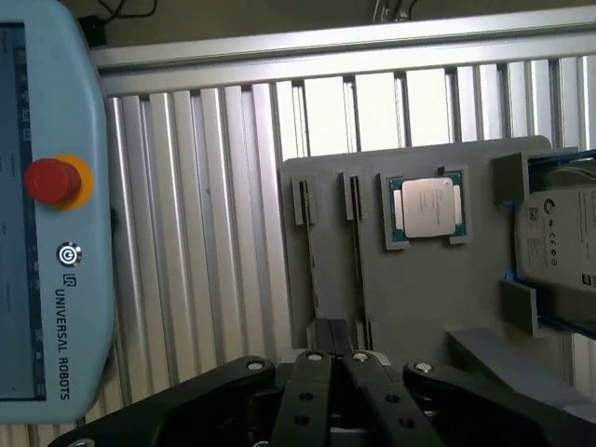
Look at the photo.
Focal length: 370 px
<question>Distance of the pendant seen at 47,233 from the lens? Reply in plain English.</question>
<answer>The range from the camera to the pendant seen at 47,233 is 24.9 centimetres.</answer>
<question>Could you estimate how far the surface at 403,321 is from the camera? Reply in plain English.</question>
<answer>The distance from the camera to the surface at 403,321 is 28.4 centimetres.</answer>
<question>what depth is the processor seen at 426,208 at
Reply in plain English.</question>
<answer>In camera coordinates, the processor seen at 426,208 has a depth of 26.6 centimetres.</answer>
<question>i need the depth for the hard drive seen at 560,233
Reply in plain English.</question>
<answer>From the lens, the hard drive seen at 560,233 is about 22.7 centimetres away.</answer>
